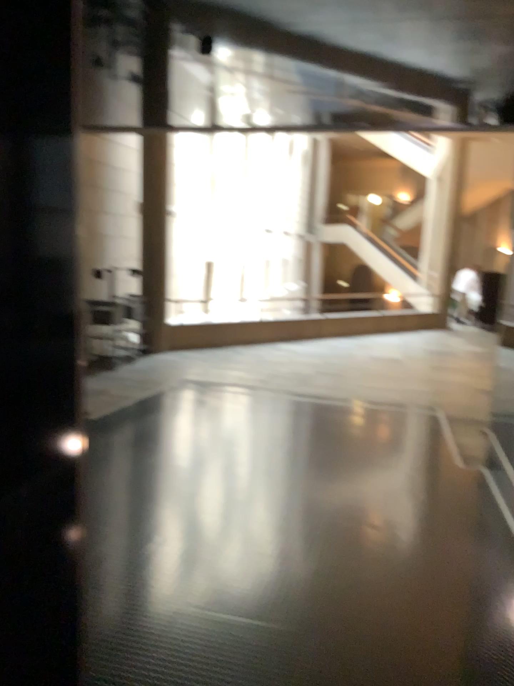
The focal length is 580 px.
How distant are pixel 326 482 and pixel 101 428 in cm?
335

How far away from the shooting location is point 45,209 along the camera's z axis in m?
1.03

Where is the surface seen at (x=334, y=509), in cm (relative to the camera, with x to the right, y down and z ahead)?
(51, 113, 390)

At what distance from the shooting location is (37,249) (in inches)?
40.4

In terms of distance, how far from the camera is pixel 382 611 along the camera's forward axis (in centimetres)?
271

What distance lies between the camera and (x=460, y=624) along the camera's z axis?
2.65m

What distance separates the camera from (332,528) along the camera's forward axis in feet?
11.9

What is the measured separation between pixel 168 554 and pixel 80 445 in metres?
2.15

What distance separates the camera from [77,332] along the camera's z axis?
112 cm

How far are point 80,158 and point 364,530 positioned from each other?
3077 mm

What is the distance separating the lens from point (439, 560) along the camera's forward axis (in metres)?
3.27

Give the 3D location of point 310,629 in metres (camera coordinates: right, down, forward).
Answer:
(0.23, 1.25, 2.52)

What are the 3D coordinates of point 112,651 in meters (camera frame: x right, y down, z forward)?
(-0.57, 1.22, 2.28)

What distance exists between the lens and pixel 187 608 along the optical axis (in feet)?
8.61

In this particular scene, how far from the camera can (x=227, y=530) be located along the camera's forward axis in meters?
3.50
